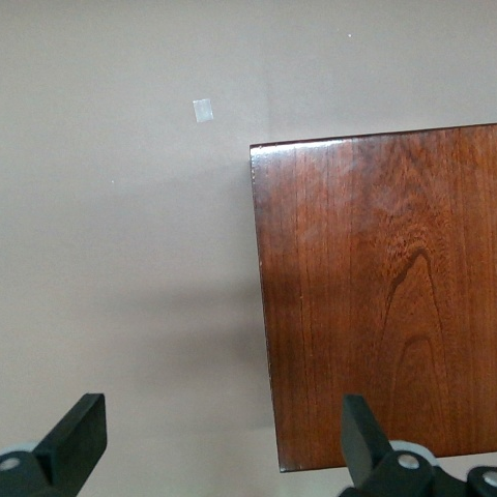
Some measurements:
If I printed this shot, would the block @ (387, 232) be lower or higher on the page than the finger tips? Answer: higher
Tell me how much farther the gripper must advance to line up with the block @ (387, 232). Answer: 229 millimeters
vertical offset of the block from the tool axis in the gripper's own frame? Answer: 62 millimeters up
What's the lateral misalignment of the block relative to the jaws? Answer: 143 millimeters to the right
